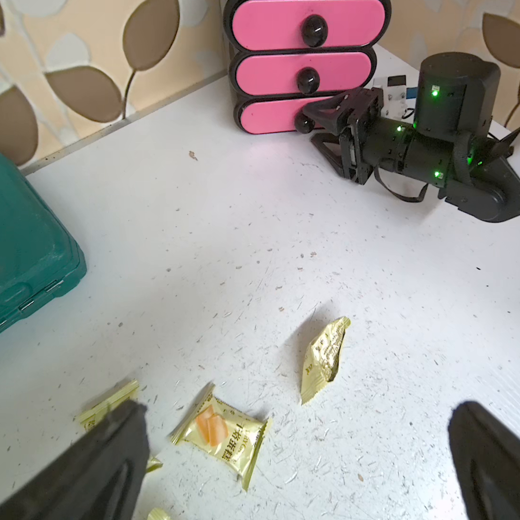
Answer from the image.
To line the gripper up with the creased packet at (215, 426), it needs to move 76 millimeters left.
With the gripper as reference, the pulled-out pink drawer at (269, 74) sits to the left.
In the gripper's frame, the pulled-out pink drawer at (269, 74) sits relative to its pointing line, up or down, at 77 millimeters up.
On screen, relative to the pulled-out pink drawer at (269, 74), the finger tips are lower.
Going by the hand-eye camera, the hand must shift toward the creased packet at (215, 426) down.
